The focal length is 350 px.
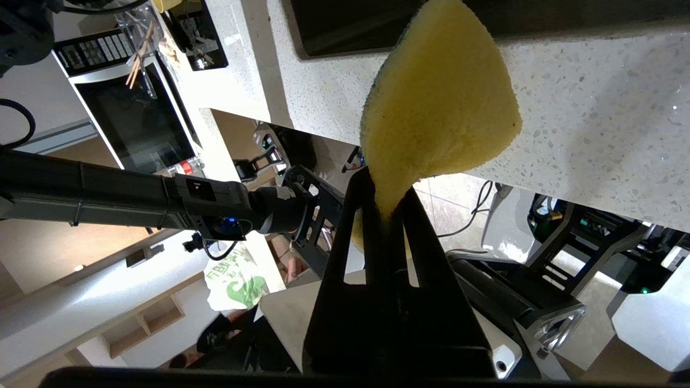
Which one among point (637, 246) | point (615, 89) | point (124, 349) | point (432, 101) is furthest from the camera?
point (124, 349)

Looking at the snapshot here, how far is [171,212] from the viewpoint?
0.47 m

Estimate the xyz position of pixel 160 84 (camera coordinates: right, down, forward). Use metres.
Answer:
(-0.649, -0.392, 1.190)

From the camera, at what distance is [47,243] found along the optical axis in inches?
100.14

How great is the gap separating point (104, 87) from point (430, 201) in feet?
4.48

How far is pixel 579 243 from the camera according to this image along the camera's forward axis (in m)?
0.84

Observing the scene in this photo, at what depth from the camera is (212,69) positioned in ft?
2.48

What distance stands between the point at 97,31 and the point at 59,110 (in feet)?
1.56

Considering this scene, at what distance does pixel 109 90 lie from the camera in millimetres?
1114

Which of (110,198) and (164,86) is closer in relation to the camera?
(110,198)

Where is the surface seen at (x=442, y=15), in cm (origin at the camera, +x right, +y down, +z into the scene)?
(2.8, -5.5, 10.5)

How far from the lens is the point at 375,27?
46.7 cm

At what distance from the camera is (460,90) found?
0.353ft

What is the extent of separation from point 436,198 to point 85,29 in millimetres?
1460

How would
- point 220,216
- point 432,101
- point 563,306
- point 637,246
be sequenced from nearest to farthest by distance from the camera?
point 432,101
point 220,216
point 563,306
point 637,246

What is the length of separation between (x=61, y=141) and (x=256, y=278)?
3.238ft

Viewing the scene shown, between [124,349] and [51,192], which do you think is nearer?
[51,192]

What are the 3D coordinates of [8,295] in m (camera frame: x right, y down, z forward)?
(-2.521, 0.724, 2.550)

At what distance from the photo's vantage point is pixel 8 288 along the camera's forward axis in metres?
2.53

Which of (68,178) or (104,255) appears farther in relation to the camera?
(104,255)

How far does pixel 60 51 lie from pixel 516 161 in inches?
51.98

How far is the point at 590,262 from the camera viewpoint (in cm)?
77.8

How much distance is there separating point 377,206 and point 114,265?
3.32m
